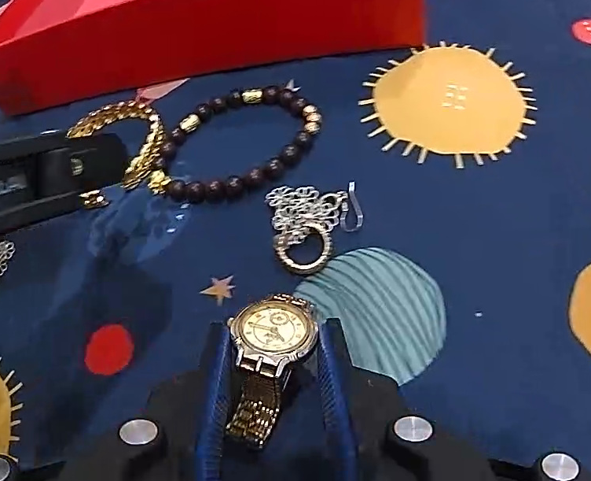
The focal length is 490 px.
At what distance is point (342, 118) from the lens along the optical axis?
0.622 ft

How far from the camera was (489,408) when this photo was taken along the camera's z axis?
0.122m

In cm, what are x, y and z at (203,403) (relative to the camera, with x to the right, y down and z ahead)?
(-1.6, 3.0, 8.4)

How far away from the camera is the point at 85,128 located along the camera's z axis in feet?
0.732

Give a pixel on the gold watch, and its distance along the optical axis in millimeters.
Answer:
[271,356], 115 millimeters

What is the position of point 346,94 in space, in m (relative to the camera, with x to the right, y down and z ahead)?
(0.022, -0.060, 0.195)

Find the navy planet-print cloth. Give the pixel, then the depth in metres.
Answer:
(548, 194), 0.151 metres

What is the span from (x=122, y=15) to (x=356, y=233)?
0.140 m

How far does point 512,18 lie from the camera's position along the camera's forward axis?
7.91 inches

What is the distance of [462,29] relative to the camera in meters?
0.203

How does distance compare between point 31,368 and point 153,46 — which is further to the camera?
point 153,46

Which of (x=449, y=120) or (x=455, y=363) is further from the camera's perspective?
(x=449, y=120)

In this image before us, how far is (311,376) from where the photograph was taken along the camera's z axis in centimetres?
13.9

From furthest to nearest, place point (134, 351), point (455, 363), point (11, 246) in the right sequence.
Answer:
point (11, 246)
point (134, 351)
point (455, 363)

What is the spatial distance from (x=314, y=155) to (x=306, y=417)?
9.7 cm

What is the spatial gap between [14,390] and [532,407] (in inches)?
6.95

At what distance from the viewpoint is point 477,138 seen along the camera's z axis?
169 millimetres

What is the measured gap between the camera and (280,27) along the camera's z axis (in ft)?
0.643
